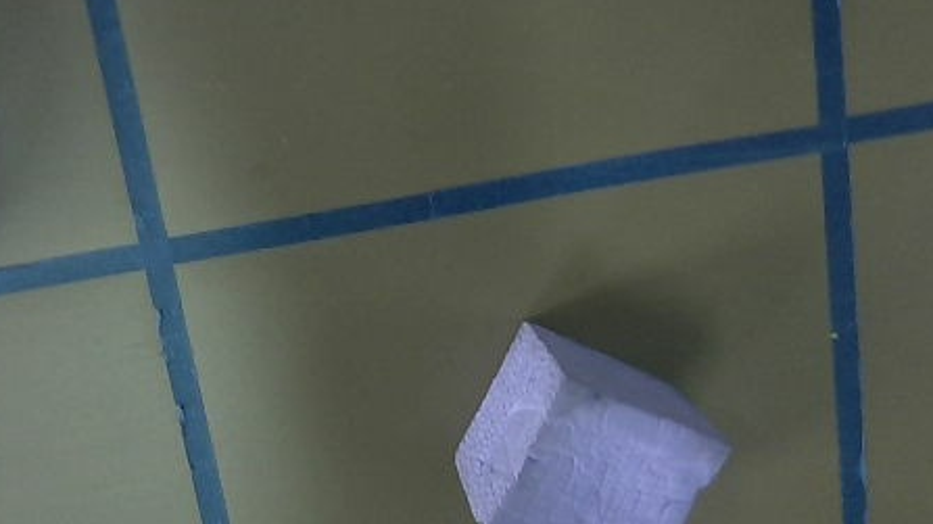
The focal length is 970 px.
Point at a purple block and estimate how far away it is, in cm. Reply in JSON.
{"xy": [589, 458], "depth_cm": 29.8}
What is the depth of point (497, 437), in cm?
32.5
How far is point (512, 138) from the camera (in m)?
0.335
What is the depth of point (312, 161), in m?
0.334
